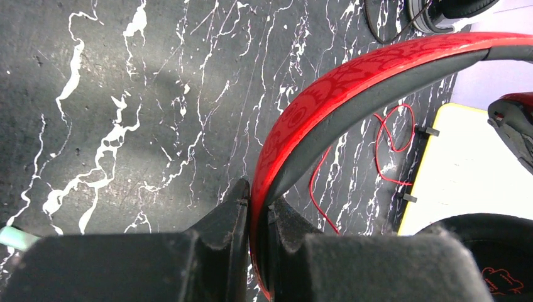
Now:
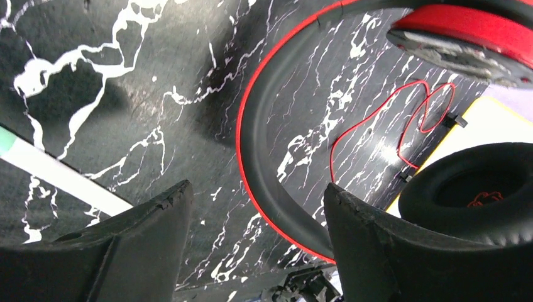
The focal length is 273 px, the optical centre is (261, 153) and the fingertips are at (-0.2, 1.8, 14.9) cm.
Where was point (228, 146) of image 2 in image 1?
[202, 212]
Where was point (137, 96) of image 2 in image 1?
[121, 194]
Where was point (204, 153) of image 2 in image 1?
[183, 222]
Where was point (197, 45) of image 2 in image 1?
[153, 151]
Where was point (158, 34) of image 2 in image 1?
[124, 153]
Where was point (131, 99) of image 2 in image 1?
[116, 198]
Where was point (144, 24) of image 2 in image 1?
[114, 150]
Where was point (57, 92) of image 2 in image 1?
[68, 206]
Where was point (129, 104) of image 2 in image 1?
[116, 201]
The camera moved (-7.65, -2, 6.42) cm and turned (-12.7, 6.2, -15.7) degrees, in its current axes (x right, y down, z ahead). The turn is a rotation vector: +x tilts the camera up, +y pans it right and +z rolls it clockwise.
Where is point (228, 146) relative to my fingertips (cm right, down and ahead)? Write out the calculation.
Match in image 1: (202, 212)
Lens distortion: small
Corrected for the turn = (202, 212) rotated by (12.7, -6.2, 15.7) degrees = (166, 130)
Shift in x = 166 − 228 = -62 px
Pixels from centre = 166 − 261 = -95 px
Depth = (focal length × move right − pixels from centre × move ahead) / shift = (273 × (-7.65) − (-95) × 6.42) / (-62) = (-2088.45 − (-609.9)) / (-62) = -1478.55 / (-62) = 23.8 cm
Right of the camera = (x − centre x) × depth / focal length = (228 − 261) × 23.8 / 273 = -2.9 cm
Down from the camera = (y − centre y) × depth / focal length = (146 − 153) × 23.8 / 273 = -0.6 cm
From the fingertips = (right, down, depth) − fingertips = (-2.9, -0.6, 23.8) − (-0.2, 1.8, 14.9) = (-2.7, -2.4, 8.9) cm
Between the fingers? no
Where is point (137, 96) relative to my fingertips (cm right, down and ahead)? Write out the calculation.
Match in image 1: (121, 194)
Lens distortion: small
Corrected for the turn = (121, 194) rotated by (12.7, -6.2, 15.7) degrees = (82, 88)
Shift in x = 82 − 137 = -55 px
Pixels from centre = 82 − 261 = -179 px
Depth = (focal length × move right − pixels from centre × move ahead) / shift = (273 × (-7.65) − (-179) × 6.42) / (-55) = (-2088.45 − (-1149.18)) / (-55) = -939.27 / (-55) = 17.1 cm
Right of the camera = (x − centre x) × depth / focal length = (137 − 261) × 17.1 / 273 = -7.8 cm
Down from the camera = (y − centre y) × depth / focal length = (96 − 153) × 17.1 / 273 = -3.6 cm
From the fingertips = (right, down, depth) − fingertips = (-7.8, -3.6, 17.1) − (-0.2, 1.8, 14.9) = (-7.6, -5.4, 2.2) cm
Between the fingers? no
